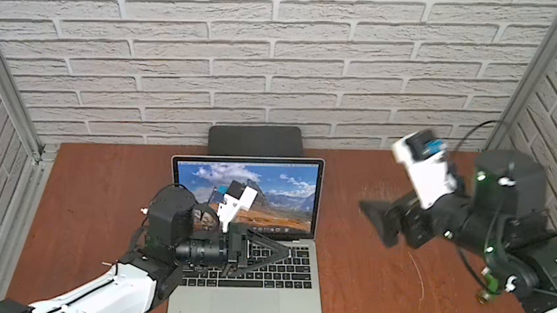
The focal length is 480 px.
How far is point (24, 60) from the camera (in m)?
1.07
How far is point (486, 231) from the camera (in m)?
0.53
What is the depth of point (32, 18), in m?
0.99
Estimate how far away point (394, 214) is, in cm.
61.2
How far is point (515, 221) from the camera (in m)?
0.49
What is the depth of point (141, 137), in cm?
124.6
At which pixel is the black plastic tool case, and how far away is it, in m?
(224, 141), 1.186 m
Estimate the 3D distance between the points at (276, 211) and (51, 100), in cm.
61.5
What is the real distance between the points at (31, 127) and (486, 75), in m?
1.10
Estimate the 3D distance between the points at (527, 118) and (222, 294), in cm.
82.6
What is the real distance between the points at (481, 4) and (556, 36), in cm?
17.2
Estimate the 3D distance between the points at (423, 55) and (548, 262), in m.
0.72
